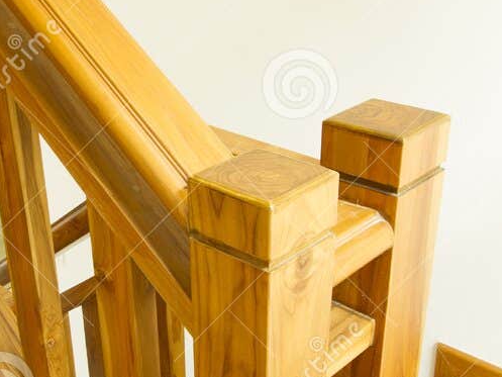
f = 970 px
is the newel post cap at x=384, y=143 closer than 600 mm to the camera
No
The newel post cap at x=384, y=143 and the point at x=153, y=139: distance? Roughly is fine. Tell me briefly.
Just about 289 mm.
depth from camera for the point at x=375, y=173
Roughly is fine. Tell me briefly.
Around 1159 mm.
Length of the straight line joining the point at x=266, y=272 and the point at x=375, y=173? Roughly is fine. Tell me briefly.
About 279 mm apart.
